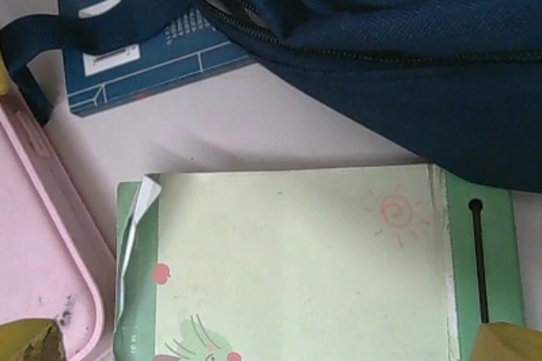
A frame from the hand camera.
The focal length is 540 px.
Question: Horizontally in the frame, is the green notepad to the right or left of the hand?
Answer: right

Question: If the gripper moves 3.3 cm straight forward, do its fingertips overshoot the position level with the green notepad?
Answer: no

